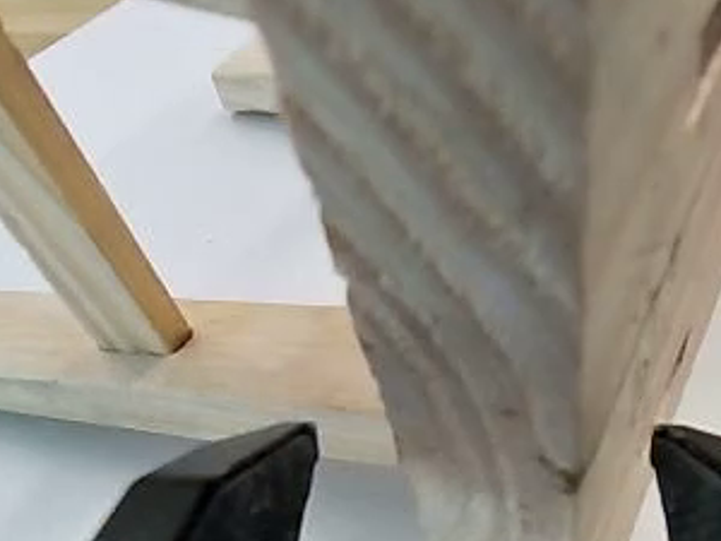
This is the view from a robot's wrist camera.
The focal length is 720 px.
Is point (373, 169) further back in the scene than point (698, 106)?
no
